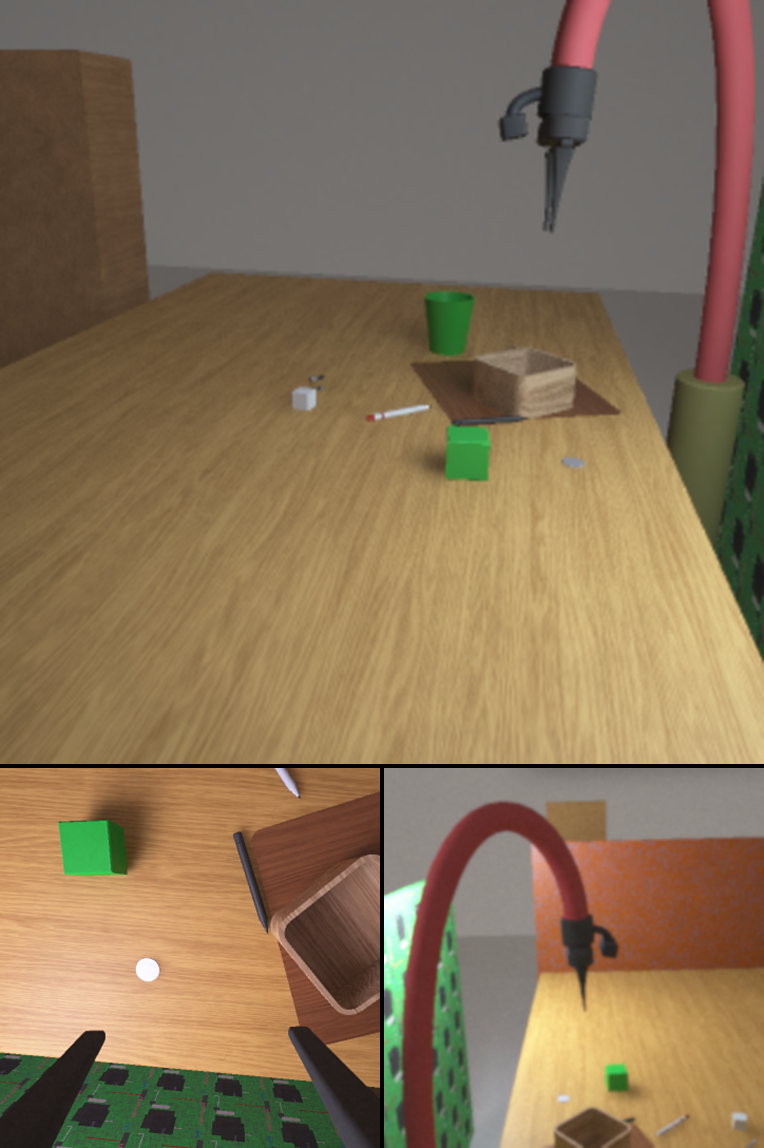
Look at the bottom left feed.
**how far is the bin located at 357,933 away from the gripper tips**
about 27.1 cm

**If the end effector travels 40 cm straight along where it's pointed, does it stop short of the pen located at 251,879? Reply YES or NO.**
NO

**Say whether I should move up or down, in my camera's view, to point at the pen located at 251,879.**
up

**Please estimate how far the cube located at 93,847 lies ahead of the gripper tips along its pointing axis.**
about 21.0 cm

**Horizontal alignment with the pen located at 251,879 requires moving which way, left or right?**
right

